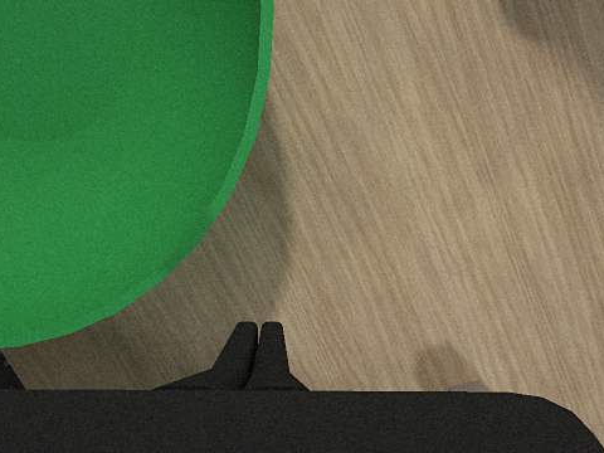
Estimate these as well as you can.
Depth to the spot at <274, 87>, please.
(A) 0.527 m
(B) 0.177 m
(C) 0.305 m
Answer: (B) 0.177 m
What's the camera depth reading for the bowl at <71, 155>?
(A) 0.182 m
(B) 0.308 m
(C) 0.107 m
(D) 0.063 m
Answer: (A) 0.182 m
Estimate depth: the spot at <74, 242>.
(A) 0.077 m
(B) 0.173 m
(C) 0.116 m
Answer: (B) 0.173 m
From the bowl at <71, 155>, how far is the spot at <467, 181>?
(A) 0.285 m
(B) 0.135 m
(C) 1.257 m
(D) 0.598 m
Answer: (B) 0.135 m
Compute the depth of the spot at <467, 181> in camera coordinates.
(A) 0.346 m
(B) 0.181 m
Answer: (B) 0.181 m
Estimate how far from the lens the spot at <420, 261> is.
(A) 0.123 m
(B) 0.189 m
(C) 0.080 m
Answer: (B) 0.189 m
